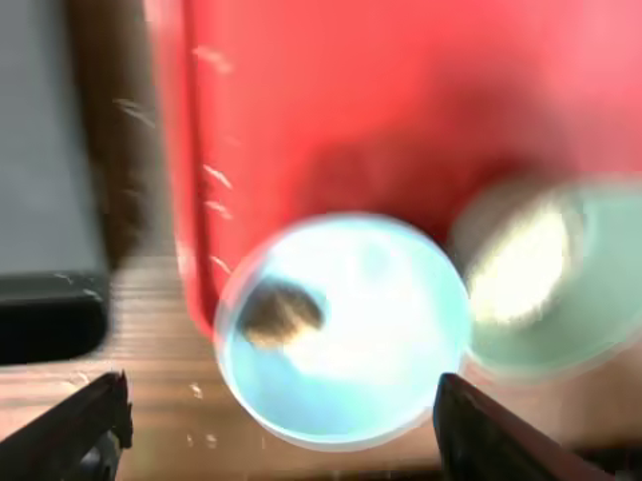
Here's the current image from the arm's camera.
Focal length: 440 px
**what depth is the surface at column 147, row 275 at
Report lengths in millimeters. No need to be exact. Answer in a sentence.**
The surface at column 147, row 275 appears at a camera distance of 229 millimetres.

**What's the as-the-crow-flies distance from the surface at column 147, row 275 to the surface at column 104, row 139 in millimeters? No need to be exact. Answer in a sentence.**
The segment joining the surface at column 147, row 275 and the surface at column 104, row 139 has a length of 76 millimetres.

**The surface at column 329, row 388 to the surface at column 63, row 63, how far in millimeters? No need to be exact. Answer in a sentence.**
Taking depth into account, the surface at column 329, row 388 and the surface at column 63, row 63 are 199 millimetres apart.

